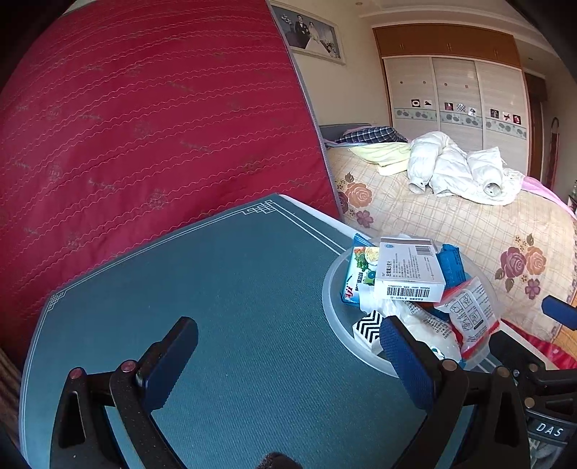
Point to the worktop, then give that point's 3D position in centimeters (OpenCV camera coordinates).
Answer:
(224, 281), at (-10.2, 4.4, 33.6)

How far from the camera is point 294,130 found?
2.405ft

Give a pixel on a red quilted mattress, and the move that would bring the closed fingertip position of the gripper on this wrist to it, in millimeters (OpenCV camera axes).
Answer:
(144, 119), offset (-441, -444, 347)

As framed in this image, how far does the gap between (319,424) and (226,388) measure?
10.1cm

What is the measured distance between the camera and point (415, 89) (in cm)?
224.3

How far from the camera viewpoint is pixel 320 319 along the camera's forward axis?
255mm

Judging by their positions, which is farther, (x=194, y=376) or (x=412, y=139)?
(x=412, y=139)

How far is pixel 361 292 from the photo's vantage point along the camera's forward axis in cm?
23.2

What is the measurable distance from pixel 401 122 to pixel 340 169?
283.3 cm

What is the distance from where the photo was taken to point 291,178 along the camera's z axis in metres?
0.757

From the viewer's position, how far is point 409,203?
867mm

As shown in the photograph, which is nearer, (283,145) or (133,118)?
(133,118)

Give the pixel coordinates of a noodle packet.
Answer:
(359, 269)

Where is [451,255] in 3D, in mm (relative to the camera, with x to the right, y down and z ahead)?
(191, 1, 213)

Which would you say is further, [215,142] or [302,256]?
[215,142]

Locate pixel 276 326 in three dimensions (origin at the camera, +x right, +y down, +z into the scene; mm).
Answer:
(-16, 87, 256)

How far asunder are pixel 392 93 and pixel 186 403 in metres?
3.990

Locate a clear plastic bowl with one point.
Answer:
[334, 289]

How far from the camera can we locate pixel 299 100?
72.2 cm

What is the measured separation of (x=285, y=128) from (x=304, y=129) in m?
0.089

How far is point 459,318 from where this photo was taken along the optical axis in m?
0.148
